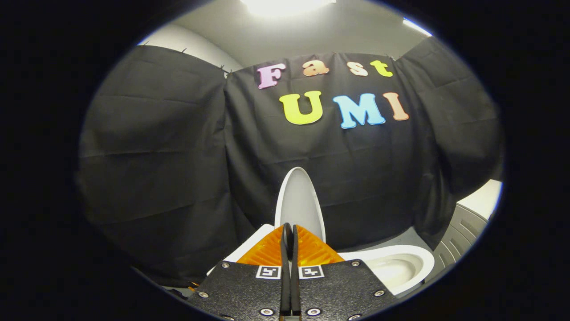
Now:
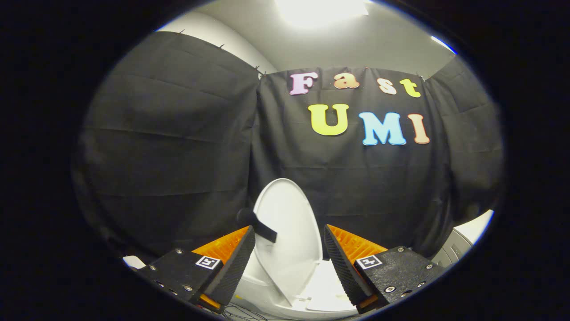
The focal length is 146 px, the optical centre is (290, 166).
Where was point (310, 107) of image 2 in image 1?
[281, 98]
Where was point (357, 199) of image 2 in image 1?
[347, 186]
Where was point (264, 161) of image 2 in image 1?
[242, 161]
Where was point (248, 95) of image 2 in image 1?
[215, 95]
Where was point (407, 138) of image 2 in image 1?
[385, 116]
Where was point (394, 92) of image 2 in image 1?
[366, 73]
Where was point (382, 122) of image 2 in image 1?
[357, 103]
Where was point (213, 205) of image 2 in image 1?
[200, 216]
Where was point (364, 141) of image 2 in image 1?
[342, 125]
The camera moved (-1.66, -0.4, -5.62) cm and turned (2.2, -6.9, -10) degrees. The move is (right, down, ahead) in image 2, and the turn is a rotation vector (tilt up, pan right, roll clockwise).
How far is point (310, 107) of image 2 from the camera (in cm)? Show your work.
Match in image 1: (281, 98)
Lens distortion: too large to triangulate
Depth by eye ≈ 113.8 cm
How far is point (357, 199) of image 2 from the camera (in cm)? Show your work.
Match in image 1: (347, 186)
Lens distortion: too large to triangulate
Depth by eye ≈ 96.3 cm
